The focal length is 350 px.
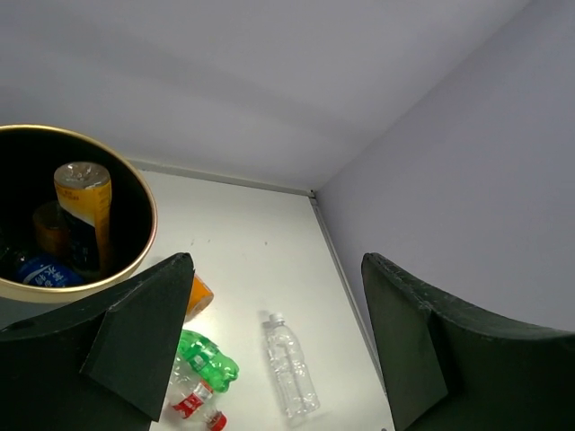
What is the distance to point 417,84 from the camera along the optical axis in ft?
2.987

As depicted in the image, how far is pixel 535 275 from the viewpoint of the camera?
719 mm

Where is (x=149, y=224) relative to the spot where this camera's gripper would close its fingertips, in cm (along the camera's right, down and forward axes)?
(-17.6, -1.1, 30.4)

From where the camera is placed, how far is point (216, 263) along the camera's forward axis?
2.626ft

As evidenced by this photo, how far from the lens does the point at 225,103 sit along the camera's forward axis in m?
0.773

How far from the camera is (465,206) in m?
0.844

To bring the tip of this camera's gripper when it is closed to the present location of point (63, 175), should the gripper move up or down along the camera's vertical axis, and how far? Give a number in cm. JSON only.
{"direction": "up", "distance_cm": 7.3}

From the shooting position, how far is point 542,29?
2.441ft

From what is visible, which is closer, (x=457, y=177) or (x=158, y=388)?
(x=158, y=388)

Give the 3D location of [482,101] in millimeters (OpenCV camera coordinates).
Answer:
(456, -284, 828)

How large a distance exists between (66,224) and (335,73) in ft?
2.033

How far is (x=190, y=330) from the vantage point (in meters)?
0.679

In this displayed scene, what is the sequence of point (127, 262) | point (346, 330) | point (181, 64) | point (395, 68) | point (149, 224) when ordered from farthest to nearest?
point (346, 330) → point (395, 68) → point (181, 64) → point (127, 262) → point (149, 224)

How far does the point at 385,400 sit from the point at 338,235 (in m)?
0.490

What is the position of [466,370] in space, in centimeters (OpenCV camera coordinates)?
(3.2, 2.7, 6.2)

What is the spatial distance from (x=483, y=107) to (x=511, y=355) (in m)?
0.931

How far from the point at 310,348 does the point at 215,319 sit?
25.2 centimetres

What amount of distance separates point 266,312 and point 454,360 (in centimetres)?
77.4

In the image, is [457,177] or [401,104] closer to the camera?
[457,177]

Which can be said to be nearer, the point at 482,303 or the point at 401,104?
the point at 482,303

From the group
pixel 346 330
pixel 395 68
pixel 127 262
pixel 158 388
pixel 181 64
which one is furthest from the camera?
pixel 346 330

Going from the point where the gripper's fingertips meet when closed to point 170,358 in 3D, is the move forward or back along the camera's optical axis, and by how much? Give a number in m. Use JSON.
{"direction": "back", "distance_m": 0.026}

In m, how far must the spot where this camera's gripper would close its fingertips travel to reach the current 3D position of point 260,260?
0.746

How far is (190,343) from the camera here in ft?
2.025

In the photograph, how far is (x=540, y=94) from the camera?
0.734 m

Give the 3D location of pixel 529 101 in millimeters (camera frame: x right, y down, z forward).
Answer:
(517, -258, 750)

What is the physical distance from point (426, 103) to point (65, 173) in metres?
0.858
